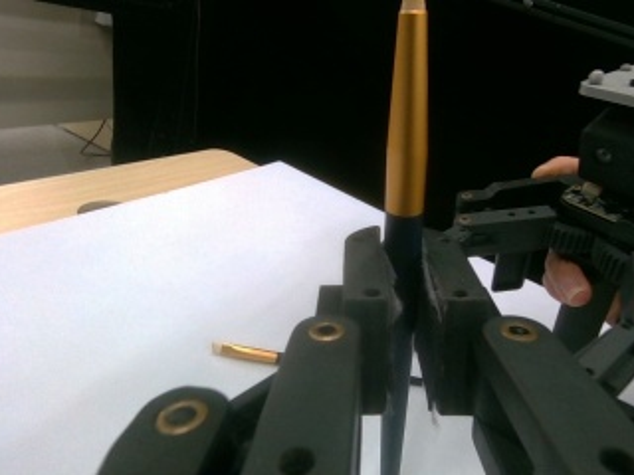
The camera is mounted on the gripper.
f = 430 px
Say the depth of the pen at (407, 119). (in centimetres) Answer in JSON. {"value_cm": 8.3}
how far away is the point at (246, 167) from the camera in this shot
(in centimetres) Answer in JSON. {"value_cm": 61.2}
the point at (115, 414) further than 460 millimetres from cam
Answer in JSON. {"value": false}
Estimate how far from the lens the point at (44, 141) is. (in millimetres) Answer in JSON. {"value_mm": 1822}
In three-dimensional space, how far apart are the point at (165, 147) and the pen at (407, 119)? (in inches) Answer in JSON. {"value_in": 57.5}
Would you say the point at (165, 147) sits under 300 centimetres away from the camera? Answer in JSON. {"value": true}
